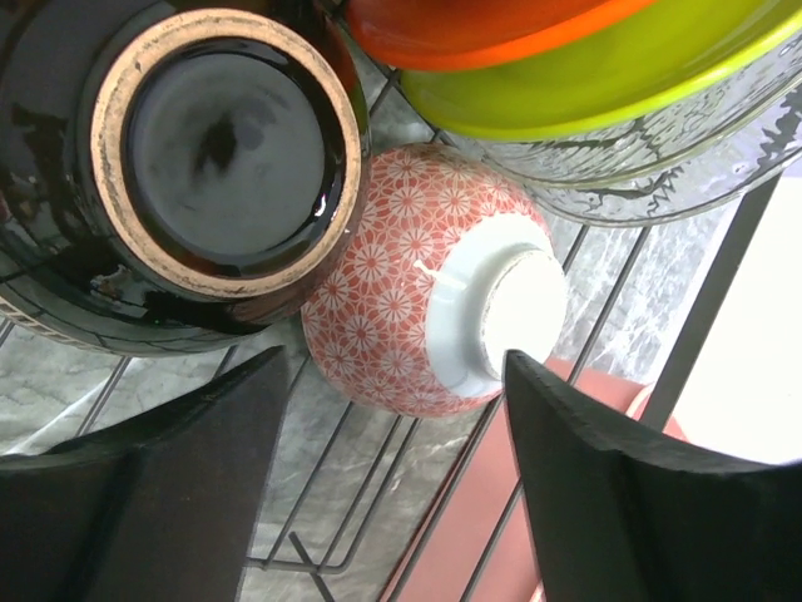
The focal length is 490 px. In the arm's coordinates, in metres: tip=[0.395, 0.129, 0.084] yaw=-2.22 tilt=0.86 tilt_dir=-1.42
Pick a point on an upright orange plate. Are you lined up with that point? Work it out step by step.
Upright orange plate: pixel (489, 25)
Where the gripper would land if it went straight down: (344, 333)
Offset right in the image ~ 0.010 m
Offset up in the image ~ 0.088 m
Image right, in the arm's axes = (cos(yaw), sin(yaw)) = (cos(-2.22), sin(-2.22)) = (-0.605, -0.797)
Image up, in the arm's axes = (-sin(yaw), cos(yaw)) = (0.797, -0.605)
Move = offset right * image right + offset up * image up = 0.010 * (-0.605, -0.797) + 0.088 * (0.797, -0.605) = (0.064, -0.061) m
Goal = tip + move = (0.395, 0.129) + (0.064, -0.061) = (0.459, 0.068) m
Length of the move = sqrt(0.064**2 + (-0.061)**2) = 0.088 m
Lined up (within 0.02 m)? 0.088 >= 0.02, so no
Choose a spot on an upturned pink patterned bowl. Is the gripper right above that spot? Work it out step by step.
Upturned pink patterned bowl: pixel (376, 270)
Where the gripper would land if it went straight down: (344, 333)
Offset right in the image ~ 0.009 m
Offset up in the image ~ 0.023 m
Image right, in the arm's axes = (cos(yaw), sin(yaw)) = (cos(-2.22), sin(-2.22)) = (-0.605, -0.797)
Image up, in the arm's axes = (-sin(yaw), cos(yaw)) = (0.797, -0.605)
Move = offset right * image right + offset up * image up = 0.009 * (-0.605, -0.797) + 0.023 * (0.797, -0.605) = (0.013, -0.021) m
Goal = tip + move = (0.395, 0.129) + (0.013, -0.021) = (0.408, 0.108) m
Length of the move = sqrt(0.013**2 + (-0.021)**2) = 0.025 m
Lined up (within 0.02 m)? 0.025 >= 0.02, so no
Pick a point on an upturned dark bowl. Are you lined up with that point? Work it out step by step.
Upturned dark bowl: pixel (226, 151)
Where the gripper would land if it went straight down: (344, 333)
Offset right in the image ~ -0.048 m
Offset up in the image ~ 0.062 m
Image right, in the arm's axes = (cos(yaw), sin(yaw)) = (cos(-2.22), sin(-2.22)) = (-0.605, -0.797)
Image up, in the arm's axes = (-sin(yaw), cos(yaw)) = (0.797, -0.605)
Move = offset right * image right + offset up * image up = -0.048 * (-0.605, -0.797) + 0.062 * (0.797, -0.605) = (0.078, 0.001) m
Goal = tip + move = (0.395, 0.129) + (0.078, 0.001) = (0.473, 0.130) m
Length of the move = sqrt(0.078**2 + 0.001**2) = 0.078 m
Lined up (within 0.02 m)? 0.078 >= 0.02, so no
